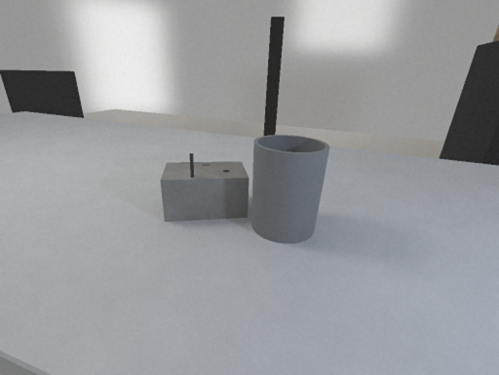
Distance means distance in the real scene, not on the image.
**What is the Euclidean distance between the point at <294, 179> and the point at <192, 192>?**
13 cm

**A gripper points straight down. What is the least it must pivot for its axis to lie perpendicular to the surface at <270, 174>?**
89°

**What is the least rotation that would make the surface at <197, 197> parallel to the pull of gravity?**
0°

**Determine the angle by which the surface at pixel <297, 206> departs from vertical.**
1°

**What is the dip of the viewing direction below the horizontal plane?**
24°

